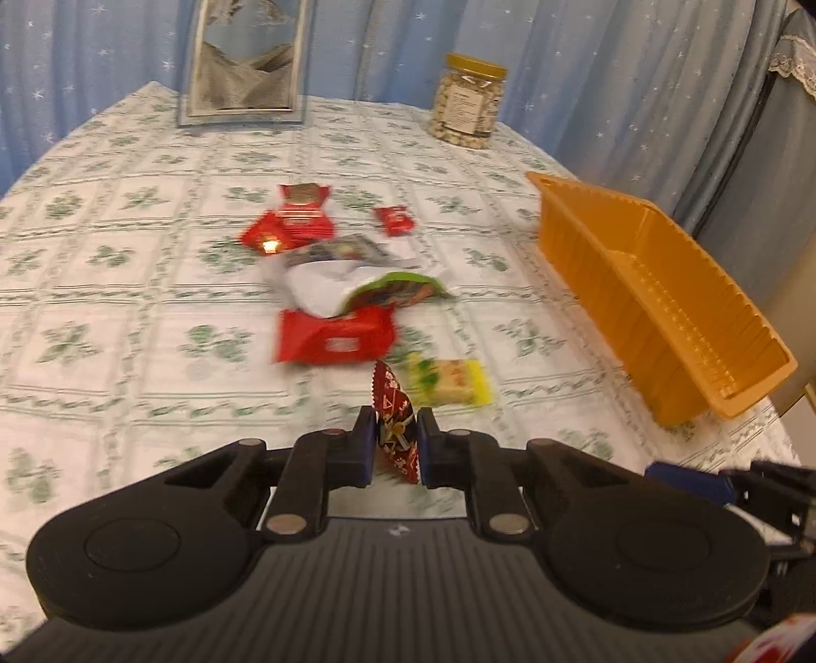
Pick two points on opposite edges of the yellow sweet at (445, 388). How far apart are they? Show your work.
True size ≈ 2.5 cm
Edges: (445, 359), (445, 405)
Size in the image = 405 - 359 = 46 px
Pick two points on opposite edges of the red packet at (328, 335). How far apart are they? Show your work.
True size ≈ 6.4 cm
Edges: (276, 338), (395, 333)
Size in the image = sqrt((395 - 276)^2 + (338 - 333)^2) = 119 px
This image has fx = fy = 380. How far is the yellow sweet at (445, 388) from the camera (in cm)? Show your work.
Distance = focal length * true size / size in the image = 380 * 2.5 / 46 = 20.7 cm
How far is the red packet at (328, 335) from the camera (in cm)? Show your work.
Distance = focal length * true size / size in the image = 380 * 6.4 / 119 = 20.4 cm
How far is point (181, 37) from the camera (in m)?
0.481
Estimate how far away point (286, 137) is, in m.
0.418
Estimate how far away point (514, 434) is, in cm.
19.3
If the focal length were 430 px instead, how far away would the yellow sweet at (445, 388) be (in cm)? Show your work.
Distance = focal length * true size / size in the image = 430 * 2.5 / 46 = 23.4 cm
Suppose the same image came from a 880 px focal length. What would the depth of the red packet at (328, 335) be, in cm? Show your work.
Distance = focal length * true size / size in the image = 880 * 6.4 / 119 = 47.3 cm
